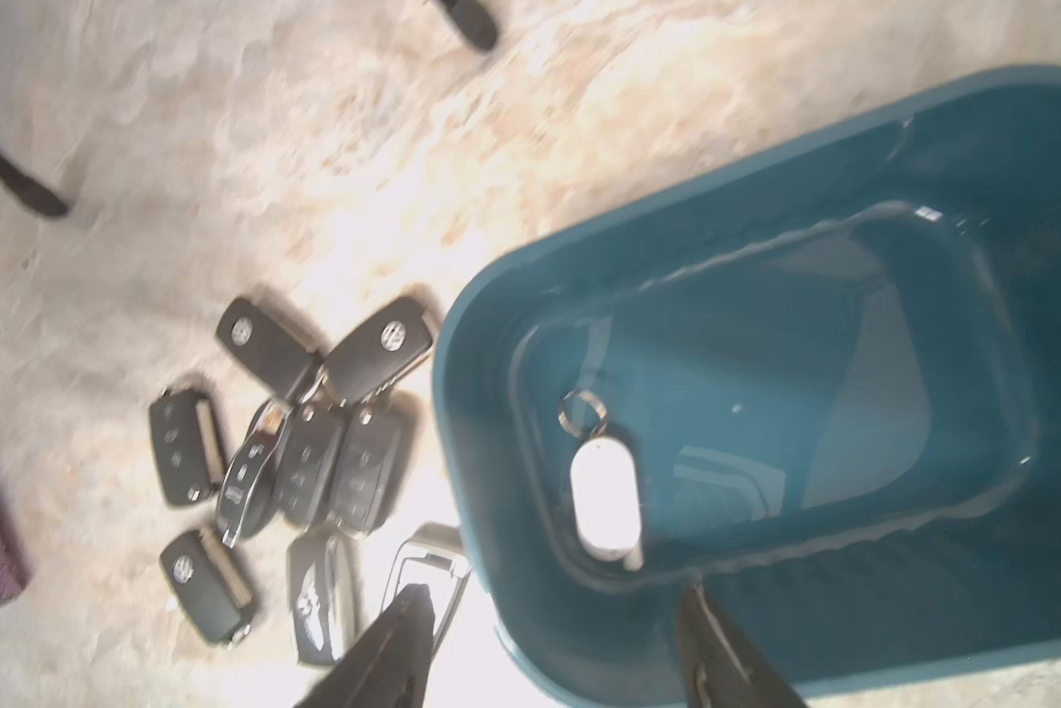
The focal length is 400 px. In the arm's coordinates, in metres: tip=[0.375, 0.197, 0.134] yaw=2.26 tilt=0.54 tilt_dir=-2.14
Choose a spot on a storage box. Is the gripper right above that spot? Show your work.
Storage box: at (772, 217)
Where the gripper would land: (594, 486)
Gap right in the image ≈ 0.080 m
Gap up in the image ≈ 0.116 m
Image right, in the arm's axes = (cos(yaw), sin(yaw)) = (cos(2.26), sin(2.26)) = (-0.636, 0.772)
Image up, in the arm's axes = (-sin(yaw), cos(yaw)) = (-0.772, -0.636)
Move = gap right × image right + gap up × image up = 0.080 × (-0.636, 0.772) + 0.116 × (-0.772, -0.636) = (-0.140, -0.012) m
Goal = tip + move = (0.375, 0.197) + (-0.140, -0.012) = (0.235, 0.185) m
Length of the move = √((-0.140)² + (-0.012)²) = 0.141 m
Lined up (within 0.02 m)? 0.141 ≥ 0.02, so no
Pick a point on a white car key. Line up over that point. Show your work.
White car key: at (603, 486)
Where the gripper would land: (594, 486)
Gap right in the image ≈ 0.005 m
Gap up in the image ≈ 0.000 m
Image right, in the arm's axes = (cos(yaw), sin(yaw)) = (cos(2.26), sin(2.26)) = (-0.636, 0.772)
Image up, in the arm's axes = (-sin(yaw), cos(yaw)) = (-0.772, -0.636)
Move = gap right × image right + gap up × image up = 0.005 × (-0.636, 0.772) + 0.000 × (-0.772, -0.636) = (-0.003, 0.004) m
Goal = tip + move = (0.375, 0.197) + (-0.003, 0.004) = (0.372, 0.201) m
Length of the move = √((-0.003)² + 0.004²) = 0.005 m
Already lined up (within 0.02 m)? 0.005 < 0.02, so yes
